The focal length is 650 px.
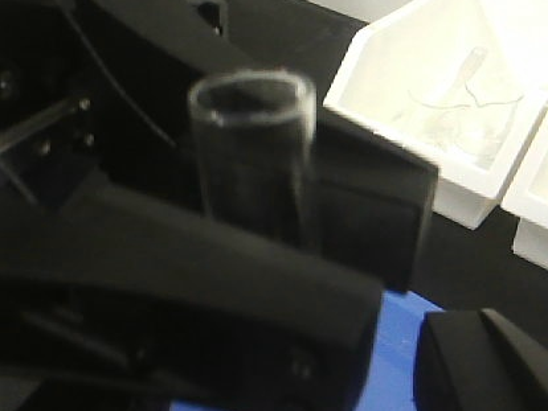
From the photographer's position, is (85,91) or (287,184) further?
(85,91)

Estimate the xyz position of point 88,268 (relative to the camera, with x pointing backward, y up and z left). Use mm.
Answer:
(-88, -8, 24)

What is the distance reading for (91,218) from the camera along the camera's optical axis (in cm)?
9.4

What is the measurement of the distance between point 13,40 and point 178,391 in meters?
0.079

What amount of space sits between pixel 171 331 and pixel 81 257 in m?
0.016

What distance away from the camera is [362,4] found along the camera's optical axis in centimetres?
78.8

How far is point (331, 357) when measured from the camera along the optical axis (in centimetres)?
8.4

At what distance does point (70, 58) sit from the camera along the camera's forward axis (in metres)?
0.141

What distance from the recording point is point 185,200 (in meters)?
0.141

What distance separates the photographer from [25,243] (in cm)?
9.0

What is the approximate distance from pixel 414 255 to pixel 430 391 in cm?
2.7

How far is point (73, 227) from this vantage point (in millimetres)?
92

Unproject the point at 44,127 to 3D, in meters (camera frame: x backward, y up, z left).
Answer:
(-0.134, 0.016, 0.046)

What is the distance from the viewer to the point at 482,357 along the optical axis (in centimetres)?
9.8

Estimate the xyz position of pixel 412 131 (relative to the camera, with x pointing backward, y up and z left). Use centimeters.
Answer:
(-58.3, 6.6, -12.4)

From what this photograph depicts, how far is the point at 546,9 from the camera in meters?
0.608

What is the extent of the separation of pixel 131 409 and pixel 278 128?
4.5 cm

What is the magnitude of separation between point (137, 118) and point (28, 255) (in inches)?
2.21

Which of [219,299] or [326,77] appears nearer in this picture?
[219,299]

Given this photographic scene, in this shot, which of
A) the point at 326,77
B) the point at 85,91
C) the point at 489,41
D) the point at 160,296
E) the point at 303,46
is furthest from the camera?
the point at 303,46

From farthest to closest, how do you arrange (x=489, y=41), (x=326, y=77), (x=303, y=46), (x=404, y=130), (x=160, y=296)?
1. (x=303, y=46)
2. (x=326, y=77)
3. (x=489, y=41)
4. (x=404, y=130)
5. (x=160, y=296)

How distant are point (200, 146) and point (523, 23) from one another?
1.934 feet
